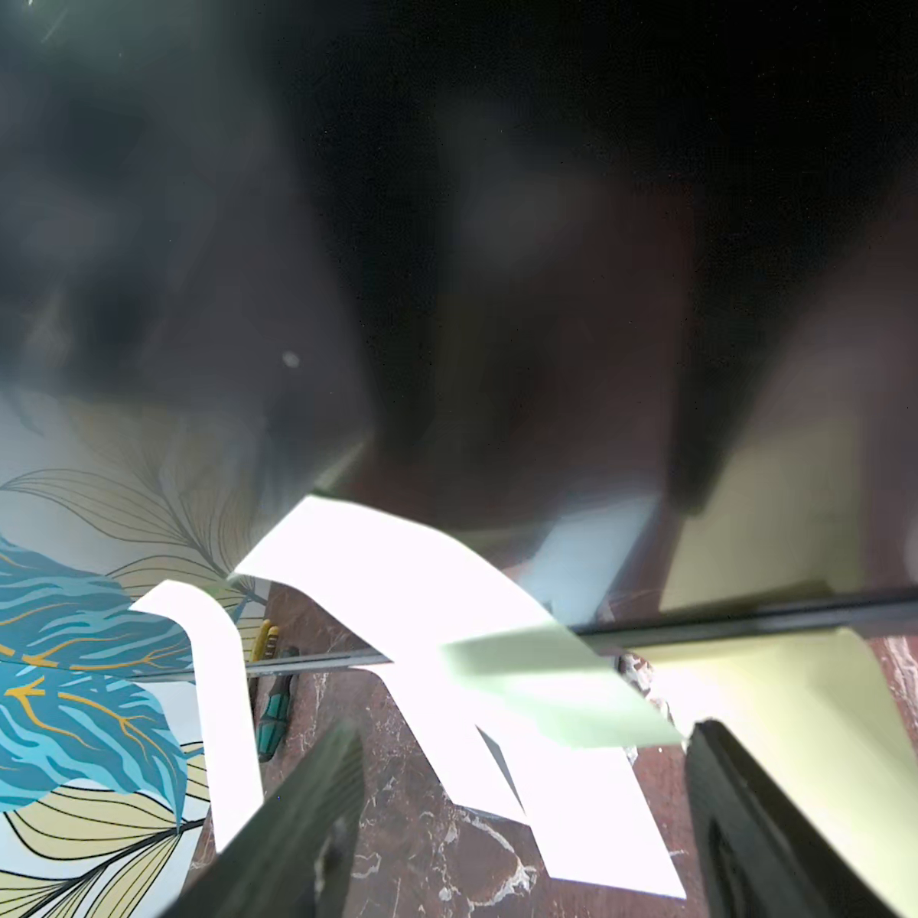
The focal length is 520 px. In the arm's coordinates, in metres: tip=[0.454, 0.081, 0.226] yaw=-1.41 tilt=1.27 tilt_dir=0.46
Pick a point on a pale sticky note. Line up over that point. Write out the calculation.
Pale sticky note: pixel (781, 705)
Going straight down, the gripper lands at: (872, 833)
Offset right in the picture ≈ 0.033 m (as if seen from straight overhead; perspective puts the point's pixel left of the landing spot)
Offset up in the picture ≈ 0.010 m
Picture right, in the arm's axes = (cos(yaw), sin(yaw)) = (cos(-1.41), sin(-1.41)) = (0.160, -0.987)
Picture up, in the arm's axes = (-sin(yaw), cos(yaw)) = (0.987, 0.160)
Move = offset right × picture right + offset up × picture up = 0.033 × (0.160, -0.987) + 0.010 × (0.987, 0.160) = (0.015, -0.031) m
Goal = tip + move = (0.454, 0.081) + (0.015, -0.031) = (0.469, 0.050) m
Distance to move = √(0.015² + (-0.031)²) = 0.034 m
Lined up before moving (within 0.02 m)? 0.034 ≥ 0.02, so no
